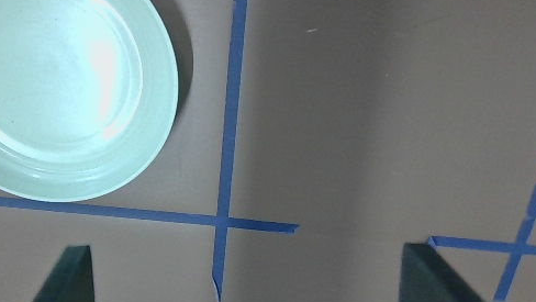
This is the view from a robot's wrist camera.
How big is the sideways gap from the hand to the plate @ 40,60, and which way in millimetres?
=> left 140
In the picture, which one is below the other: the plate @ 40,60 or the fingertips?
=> the fingertips
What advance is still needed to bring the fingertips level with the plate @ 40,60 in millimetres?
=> 229
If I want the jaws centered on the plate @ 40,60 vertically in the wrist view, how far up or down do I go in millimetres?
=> up 44
